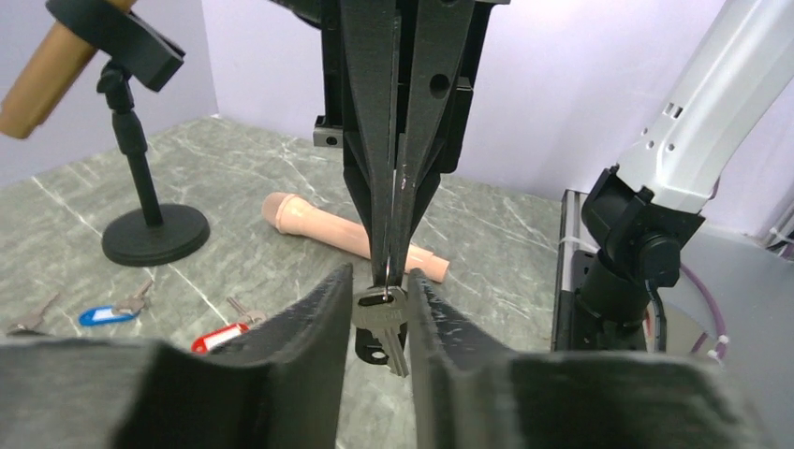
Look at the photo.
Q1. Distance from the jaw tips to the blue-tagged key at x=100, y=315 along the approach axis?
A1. 3.3 in

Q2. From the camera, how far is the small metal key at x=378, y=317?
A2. 6.1 in

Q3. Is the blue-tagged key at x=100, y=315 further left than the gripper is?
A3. yes

